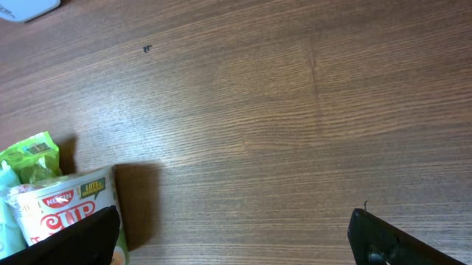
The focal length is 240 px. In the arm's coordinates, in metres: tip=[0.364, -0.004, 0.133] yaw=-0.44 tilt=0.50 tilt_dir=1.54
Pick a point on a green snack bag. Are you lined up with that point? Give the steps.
Green snack bag: at (32, 155)
Going straight down, the gripper lands at: (266, 171)
Gap right in the image ≈ -0.276 m
Gap up in the image ≈ 0.009 m
Image right, in the arm's axes = (cos(yaw), sin(yaw)) = (cos(-0.44), sin(-0.44)) = (0.905, -0.426)
Image up, in the arm's axes = (-sin(yaw), cos(yaw)) = (0.426, 0.905)
Move = gap right * image right + gap up * image up = -0.276 * (0.905, -0.426) + 0.009 * (0.426, 0.905) = (-0.246, 0.126) m
New position = tip + move = (0.364, -0.004) + (-0.246, 0.126) = (0.118, 0.122) m
Distance to move = sqrt((-0.246)^2 + 0.126^2) = 0.276 m
Lined up (within 0.02 m)? 0.276 >= 0.02, so no
